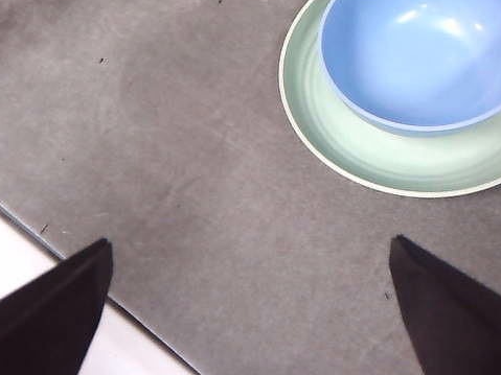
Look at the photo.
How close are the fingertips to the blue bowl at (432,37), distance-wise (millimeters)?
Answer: 298 millimeters.
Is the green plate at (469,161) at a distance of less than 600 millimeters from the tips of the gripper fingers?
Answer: Yes.
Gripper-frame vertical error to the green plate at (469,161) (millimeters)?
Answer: Down 56 millimeters.
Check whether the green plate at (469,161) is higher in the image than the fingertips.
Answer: Yes.
